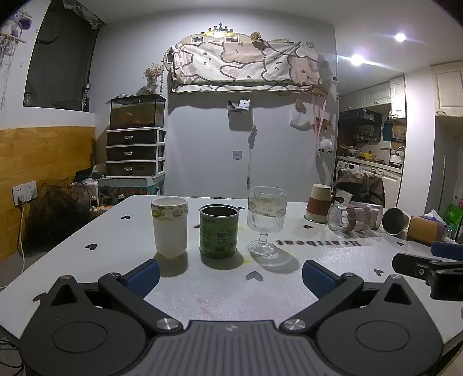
| lens-to-fish tank distance | 1061 mm. |
| the white cup long side | 112 mm. |
| the green can - width | 68 mm. |
| true distance the green can at column 218, row 231 to the white table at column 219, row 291 | 113 mm. |
| the green can max extent | 110 mm. |
| farther target (the white table, the white cup) | The white cup. |
